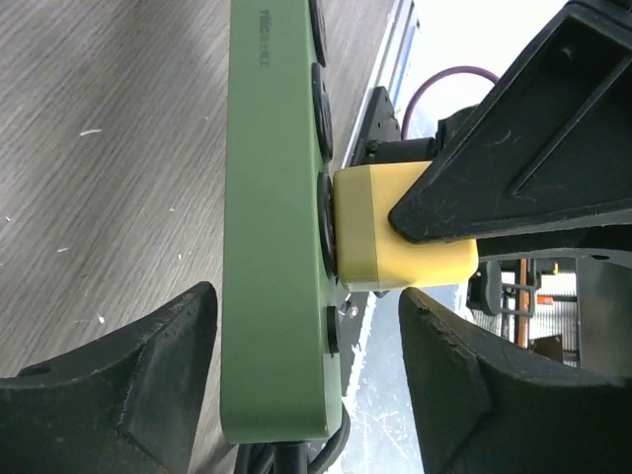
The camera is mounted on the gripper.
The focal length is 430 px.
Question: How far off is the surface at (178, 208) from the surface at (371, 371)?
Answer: 28.3 centimeters

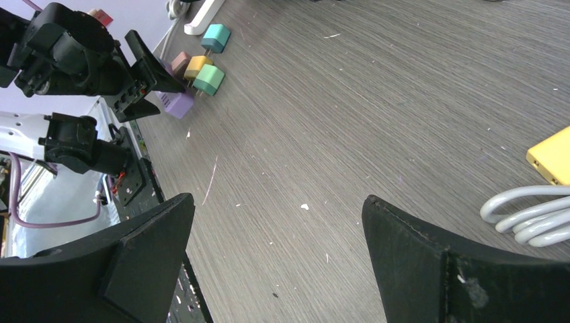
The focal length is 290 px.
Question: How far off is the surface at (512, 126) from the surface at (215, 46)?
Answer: 46.1 centimeters

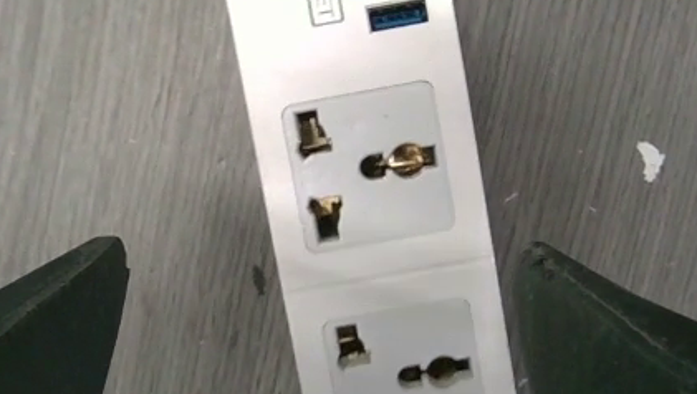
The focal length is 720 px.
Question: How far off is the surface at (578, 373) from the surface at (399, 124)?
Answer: 6.7 centimeters

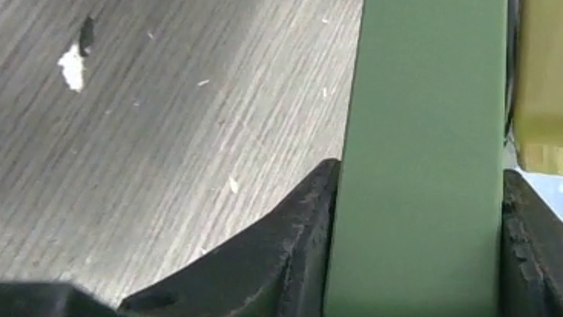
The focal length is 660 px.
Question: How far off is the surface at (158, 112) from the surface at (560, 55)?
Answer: 9.1 centimeters

